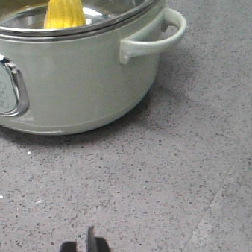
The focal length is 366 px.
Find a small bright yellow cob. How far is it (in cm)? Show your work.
Location: (63, 12)
Endpoints: (46, 13), (84, 13)
Apparent size = 84 − 46 = 38 px
Physical size ≈ 4.4 cm
Distance = focal length × physical size / apparent size = 366 × 4.4 / 38 = 42.4 cm
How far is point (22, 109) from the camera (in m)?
0.358
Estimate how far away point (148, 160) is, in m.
0.398
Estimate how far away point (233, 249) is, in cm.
33.2
